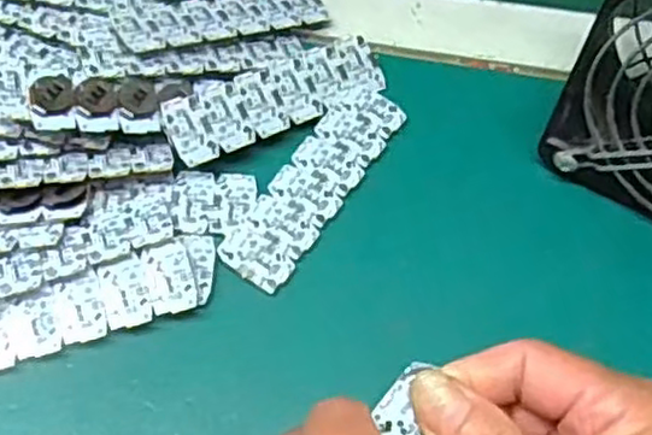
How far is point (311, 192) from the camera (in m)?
0.344
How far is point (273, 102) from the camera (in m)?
0.357
